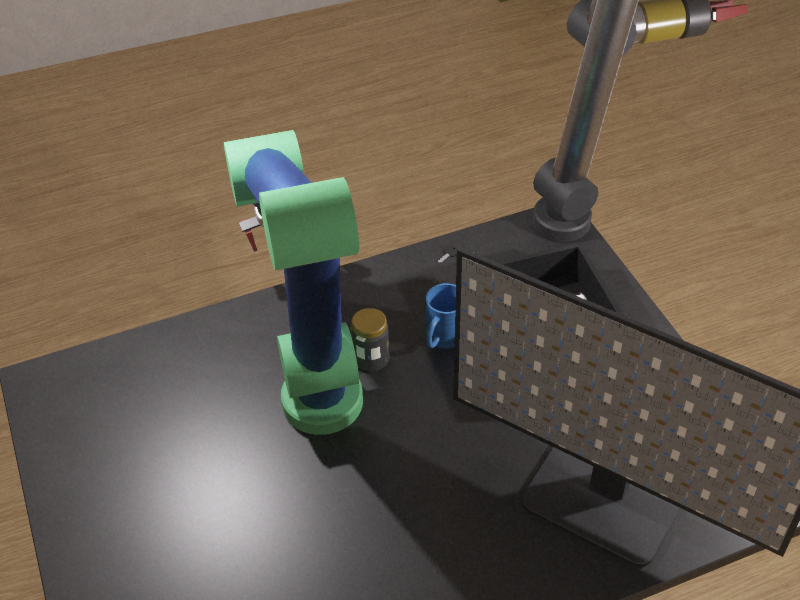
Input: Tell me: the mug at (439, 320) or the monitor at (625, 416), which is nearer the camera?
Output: The monitor.
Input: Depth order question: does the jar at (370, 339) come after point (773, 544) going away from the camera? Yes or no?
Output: Yes.
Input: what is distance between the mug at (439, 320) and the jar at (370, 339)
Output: Approximately 0.4 ft.
